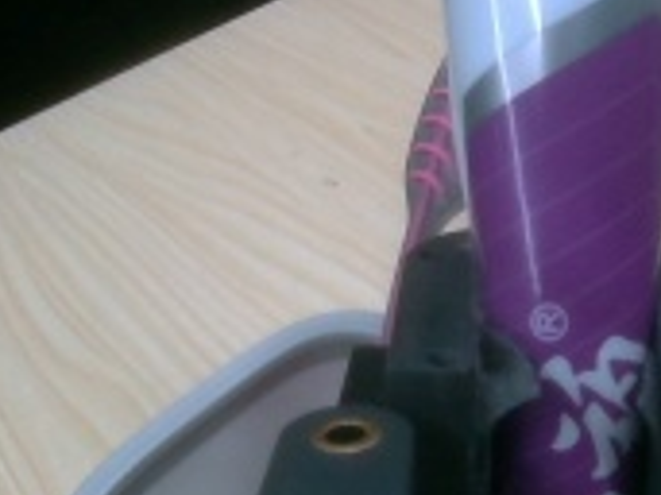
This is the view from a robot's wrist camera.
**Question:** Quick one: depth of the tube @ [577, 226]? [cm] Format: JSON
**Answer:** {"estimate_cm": 7.7}

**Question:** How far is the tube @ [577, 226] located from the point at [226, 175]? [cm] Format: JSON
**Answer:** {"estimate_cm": 34.3}

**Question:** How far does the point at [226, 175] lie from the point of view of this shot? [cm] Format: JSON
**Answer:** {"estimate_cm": 41.1}

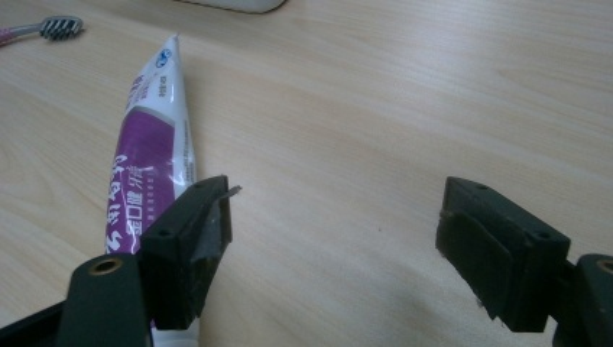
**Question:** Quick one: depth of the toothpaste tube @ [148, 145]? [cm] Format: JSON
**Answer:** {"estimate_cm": 14.8}

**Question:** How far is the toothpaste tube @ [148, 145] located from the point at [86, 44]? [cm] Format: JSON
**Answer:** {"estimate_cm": 16.8}

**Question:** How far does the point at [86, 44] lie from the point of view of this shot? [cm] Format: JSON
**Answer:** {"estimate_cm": 24.8}

